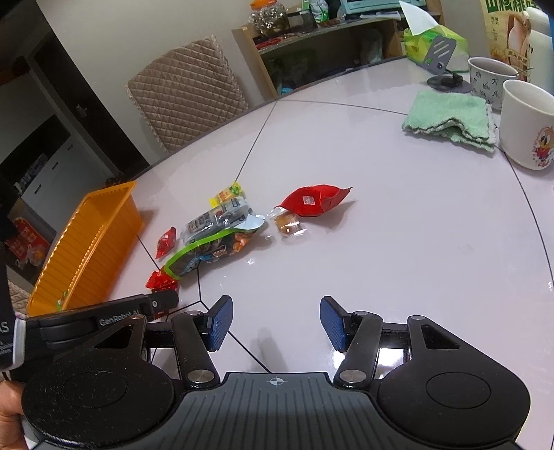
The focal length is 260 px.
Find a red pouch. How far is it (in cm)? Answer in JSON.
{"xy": [310, 200], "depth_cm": 24.2}
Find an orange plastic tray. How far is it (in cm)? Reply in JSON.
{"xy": [97, 216], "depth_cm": 43.7}
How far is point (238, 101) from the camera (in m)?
0.974
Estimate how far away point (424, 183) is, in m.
0.235
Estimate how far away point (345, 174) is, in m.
0.283
